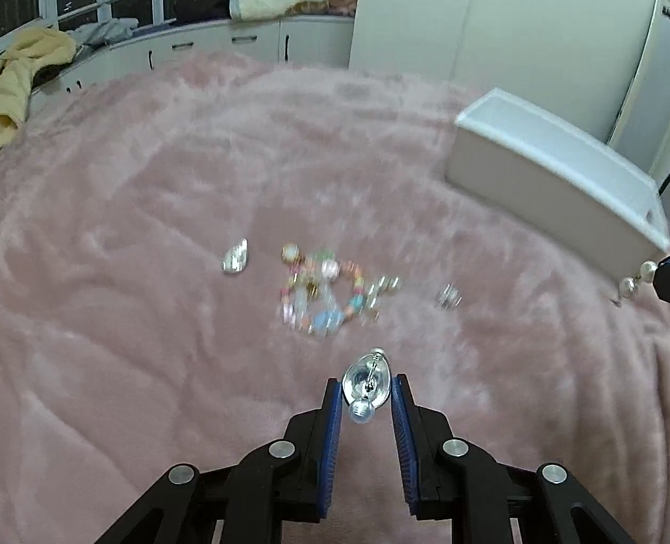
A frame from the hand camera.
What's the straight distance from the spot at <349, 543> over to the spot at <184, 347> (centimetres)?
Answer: I get 18.0cm.
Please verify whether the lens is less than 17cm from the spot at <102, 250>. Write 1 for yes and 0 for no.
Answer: 0
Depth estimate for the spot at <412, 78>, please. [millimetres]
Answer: It's 639mm away.
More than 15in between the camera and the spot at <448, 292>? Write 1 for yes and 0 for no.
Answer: 0
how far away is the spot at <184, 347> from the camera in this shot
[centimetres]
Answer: It's roughly 22.2cm from the lens.
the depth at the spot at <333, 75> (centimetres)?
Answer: 61.7cm or so.
